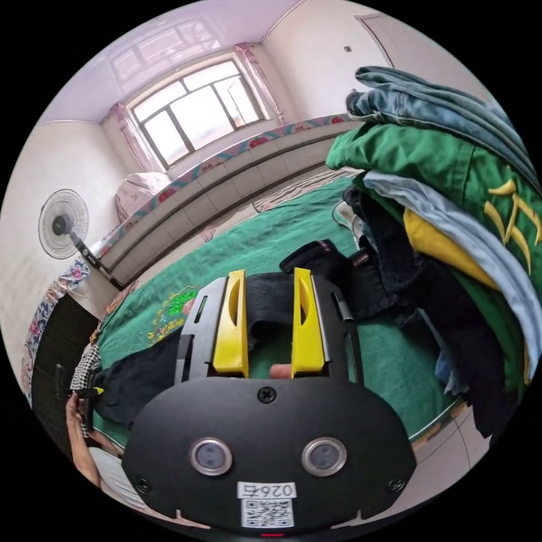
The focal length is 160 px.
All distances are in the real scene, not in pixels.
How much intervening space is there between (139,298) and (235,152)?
5.121 feet

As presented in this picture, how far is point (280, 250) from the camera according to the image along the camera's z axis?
0.597 metres

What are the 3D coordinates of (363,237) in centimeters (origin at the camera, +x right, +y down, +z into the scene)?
(25.2, -10.7, 40.2)

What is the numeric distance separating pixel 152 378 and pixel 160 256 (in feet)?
5.352

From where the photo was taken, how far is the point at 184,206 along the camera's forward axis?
4.832ft

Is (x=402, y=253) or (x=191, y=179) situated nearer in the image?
(x=402, y=253)

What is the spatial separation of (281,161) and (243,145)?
44.9 cm

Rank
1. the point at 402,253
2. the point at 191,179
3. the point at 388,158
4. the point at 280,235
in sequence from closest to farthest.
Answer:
1. the point at 388,158
2. the point at 402,253
3. the point at 280,235
4. the point at 191,179

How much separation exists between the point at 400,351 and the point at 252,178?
1.850 metres

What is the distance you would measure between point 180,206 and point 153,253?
2.251 feet

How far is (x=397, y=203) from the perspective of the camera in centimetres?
21.1

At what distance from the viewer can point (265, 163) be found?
1475mm

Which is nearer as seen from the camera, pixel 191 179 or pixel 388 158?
pixel 388 158

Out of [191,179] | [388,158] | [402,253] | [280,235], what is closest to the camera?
[388,158]

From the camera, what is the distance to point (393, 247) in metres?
0.244

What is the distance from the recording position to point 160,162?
272.4cm

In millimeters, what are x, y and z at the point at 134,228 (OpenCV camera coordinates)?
(-1578, -538, 1350)

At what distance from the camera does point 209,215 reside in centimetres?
164.5

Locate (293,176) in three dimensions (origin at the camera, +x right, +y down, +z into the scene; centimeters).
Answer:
(22.1, -113.9, 161.7)

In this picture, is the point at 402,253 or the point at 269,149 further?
the point at 269,149

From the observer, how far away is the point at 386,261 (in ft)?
0.839

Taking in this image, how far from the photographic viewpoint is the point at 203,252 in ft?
2.672

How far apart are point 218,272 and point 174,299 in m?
0.275
